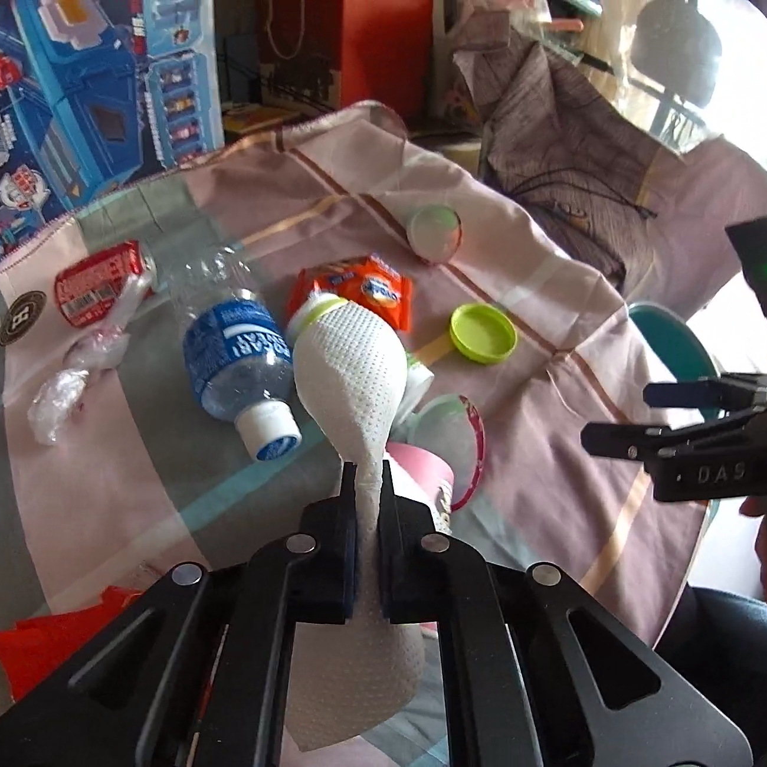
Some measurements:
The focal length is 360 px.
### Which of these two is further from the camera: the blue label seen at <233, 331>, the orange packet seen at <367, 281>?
The orange packet.

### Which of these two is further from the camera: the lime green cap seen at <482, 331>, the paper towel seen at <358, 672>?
The lime green cap.

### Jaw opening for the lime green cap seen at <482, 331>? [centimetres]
5.7 centimetres.

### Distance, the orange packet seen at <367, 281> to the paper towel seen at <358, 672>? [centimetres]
24.0 centimetres.

